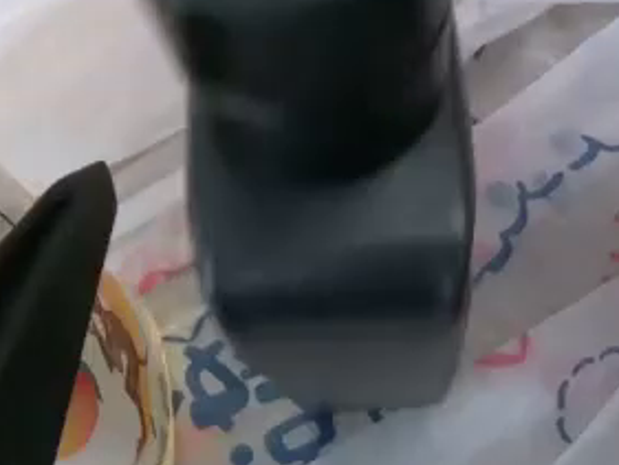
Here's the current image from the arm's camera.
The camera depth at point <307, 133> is 87 millimetres.
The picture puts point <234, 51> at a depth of 74 millimetres.
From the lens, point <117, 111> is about 206 millimetres away.
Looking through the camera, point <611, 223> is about 184 millimetres away.
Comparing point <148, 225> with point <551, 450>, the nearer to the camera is point <551, 450>.
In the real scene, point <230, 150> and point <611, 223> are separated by 125 millimetres, point to point.
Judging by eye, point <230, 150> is 96 millimetres from the camera.
